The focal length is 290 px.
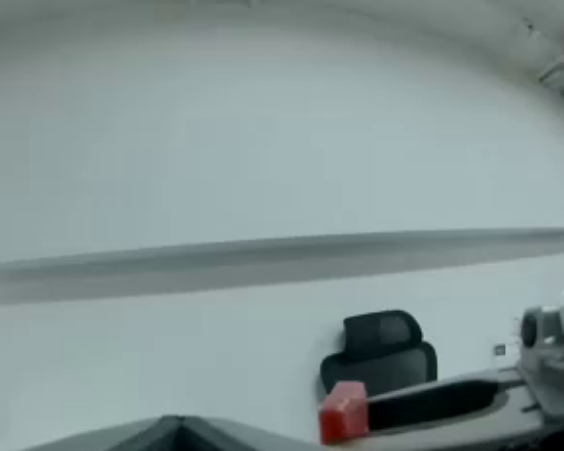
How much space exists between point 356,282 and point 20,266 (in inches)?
58.24

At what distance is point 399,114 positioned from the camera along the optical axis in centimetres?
166.3

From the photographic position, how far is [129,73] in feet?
4.176

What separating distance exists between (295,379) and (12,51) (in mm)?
2318

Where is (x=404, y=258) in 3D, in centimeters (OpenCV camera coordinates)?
(62.2, 15.3, 151.7)

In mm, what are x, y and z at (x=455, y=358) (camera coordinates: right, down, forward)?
(929, 633, 1417)

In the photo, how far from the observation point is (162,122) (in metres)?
1.208

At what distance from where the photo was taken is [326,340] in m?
1.235

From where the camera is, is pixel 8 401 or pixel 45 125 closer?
pixel 8 401

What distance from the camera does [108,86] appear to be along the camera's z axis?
1.209 m

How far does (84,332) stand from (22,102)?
1.193 metres

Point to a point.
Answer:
(178, 434)

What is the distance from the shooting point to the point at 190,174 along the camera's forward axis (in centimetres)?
114.5

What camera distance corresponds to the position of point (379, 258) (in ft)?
4.811

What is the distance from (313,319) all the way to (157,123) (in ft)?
3.561

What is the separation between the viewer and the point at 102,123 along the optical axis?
112.3cm

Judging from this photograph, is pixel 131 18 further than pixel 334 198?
Yes

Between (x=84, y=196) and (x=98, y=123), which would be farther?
(x=98, y=123)

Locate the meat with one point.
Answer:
(346, 412)
